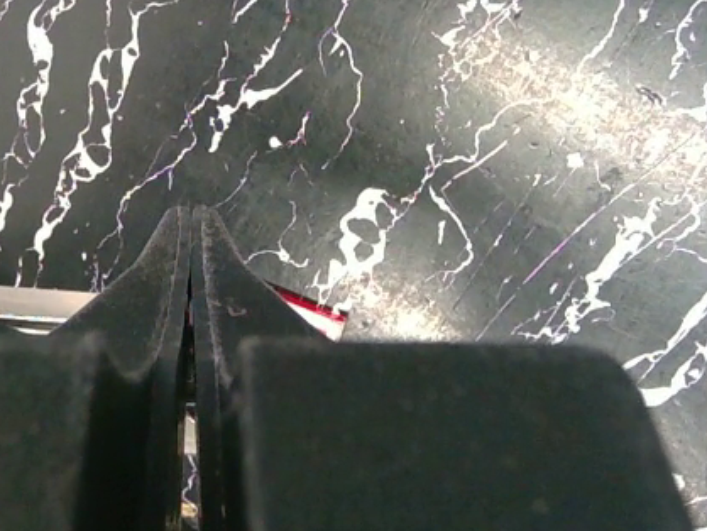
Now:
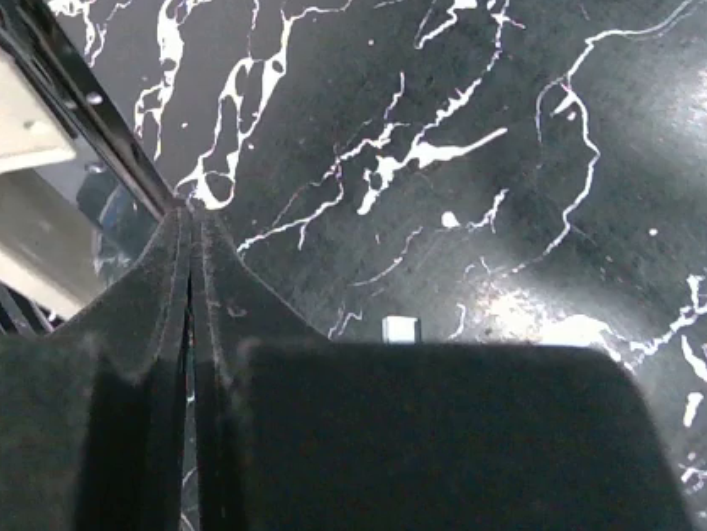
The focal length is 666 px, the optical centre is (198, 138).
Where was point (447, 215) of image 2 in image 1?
[272, 139]
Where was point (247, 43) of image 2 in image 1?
[105, 37]
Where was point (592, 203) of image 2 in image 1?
[364, 110]
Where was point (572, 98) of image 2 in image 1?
[340, 41]
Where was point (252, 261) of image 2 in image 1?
[136, 208]
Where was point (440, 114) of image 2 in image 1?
[256, 67]
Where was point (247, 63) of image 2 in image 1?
[108, 53]
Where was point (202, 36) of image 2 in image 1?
[67, 37]
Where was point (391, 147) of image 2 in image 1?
[226, 98]
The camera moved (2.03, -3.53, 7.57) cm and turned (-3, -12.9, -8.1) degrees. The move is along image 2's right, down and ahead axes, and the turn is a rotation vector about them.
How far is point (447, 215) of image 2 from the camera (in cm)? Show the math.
Match in image 1: (272, 139)
Lens distortion: small
With the camera's turn undone = (272, 139) rotated by (3, 12.9, 8.1) degrees = (432, 125)
Shift in y = 125 − 215 = -90 px
Pixels from centre = 125 − 138 = -13 px
Depth = (focal length × move down − pixels from centre × move ahead) ÷ shift = (666 × (-3.53) − (-13) × 7.57) ÷ (-90) = (-2350.98 − (-98.41)) ÷ (-90) = -2252.57 ÷ (-90) = 25.0 cm
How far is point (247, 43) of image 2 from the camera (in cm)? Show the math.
Match in image 1: (105, 37)
Lens distortion: small
With the camera's turn undone = (105, 37) rotated by (3, 12.9, 8.1) degrees = (273, 0)
Shift in y = 0 − 43 = -43 px
Pixels from centre = 0 − 138 = -138 px
Depth = (focal length × move down − pixels from centre × move ahead) ÷ shift = (666 × (-3.53) − (-138) × 7.57) ÷ (-43) = (-2350.98 − (-1044.66)) ÷ (-43) = -1306.32 ÷ (-43) = 30.4 cm
